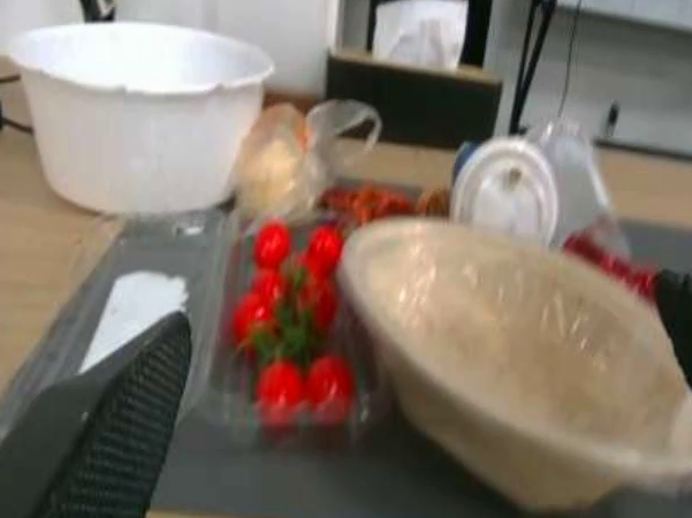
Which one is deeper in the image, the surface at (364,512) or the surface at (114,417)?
The surface at (364,512).
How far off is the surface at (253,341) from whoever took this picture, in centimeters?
Approx. 32.8cm.
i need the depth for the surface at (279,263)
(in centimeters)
Approx. 41.5cm.
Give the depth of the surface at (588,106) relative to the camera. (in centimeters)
Approx. 284.4cm.
